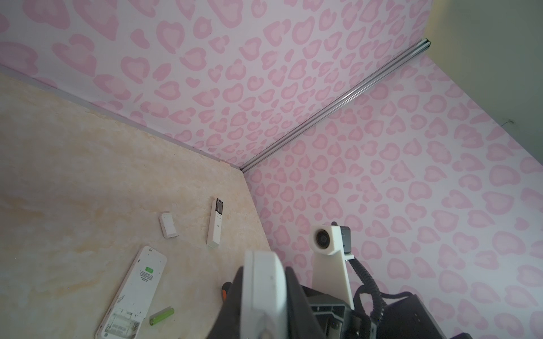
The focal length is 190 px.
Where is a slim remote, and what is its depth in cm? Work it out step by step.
Pixel: (214, 222)
Edges: (212, 247), (219, 199)
Span in pixels = √((219 - 212)² + (247 - 199)²) = 49 px
True span ≈ 15.1 cm
Depth = focal length · true span / span in pixels = 190 · 15.1 / 49 = 58.6 cm
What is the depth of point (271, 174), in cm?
98.8
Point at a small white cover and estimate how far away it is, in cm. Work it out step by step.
Pixel: (169, 225)
Edges: (163, 213), (172, 237)
Span in pixels = √((172 - 163)² + (237 - 213)²) = 26 px
True span ≈ 5.9 cm
Depth = focal length · true span / span in pixels = 190 · 5.9 / 26 = 43.1 cm
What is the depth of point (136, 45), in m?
0.408
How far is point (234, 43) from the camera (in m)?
0.494
